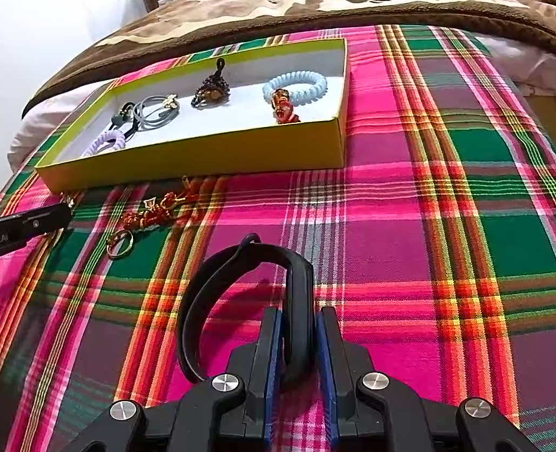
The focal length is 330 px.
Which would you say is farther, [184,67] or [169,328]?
[184,67]

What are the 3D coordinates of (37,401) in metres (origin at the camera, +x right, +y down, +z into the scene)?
(-0.138, 0.097, 0.131)

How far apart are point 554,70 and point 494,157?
0.447 meters

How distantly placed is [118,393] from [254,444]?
4.04 inches

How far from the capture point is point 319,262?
15.5cm

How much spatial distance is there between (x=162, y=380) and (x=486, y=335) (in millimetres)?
139

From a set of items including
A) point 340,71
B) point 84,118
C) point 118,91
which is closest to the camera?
point 340,71

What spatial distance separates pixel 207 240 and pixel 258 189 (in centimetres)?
4.4

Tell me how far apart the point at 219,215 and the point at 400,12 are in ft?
1.567

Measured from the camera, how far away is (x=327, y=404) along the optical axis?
0.075 metres

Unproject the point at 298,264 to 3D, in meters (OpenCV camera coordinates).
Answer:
(0.008, 0.015, 0.128)

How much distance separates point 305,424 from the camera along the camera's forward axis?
0.106 m

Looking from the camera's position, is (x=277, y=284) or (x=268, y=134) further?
(x=268, y=134)

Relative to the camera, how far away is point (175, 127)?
27.7cm

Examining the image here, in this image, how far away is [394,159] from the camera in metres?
0.185

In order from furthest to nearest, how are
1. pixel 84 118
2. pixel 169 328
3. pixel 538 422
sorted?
pixel 84 118 → pixel 169 328 → pixel 538 422

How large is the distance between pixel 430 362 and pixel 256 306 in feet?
0.257

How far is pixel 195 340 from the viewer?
0.129 m

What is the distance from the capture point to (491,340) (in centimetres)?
10.7

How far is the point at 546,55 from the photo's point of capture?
14.30 inches

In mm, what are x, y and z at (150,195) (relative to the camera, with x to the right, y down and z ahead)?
(-89, -22, 221)

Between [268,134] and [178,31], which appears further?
[178,31]

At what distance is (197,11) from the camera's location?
95.6cm
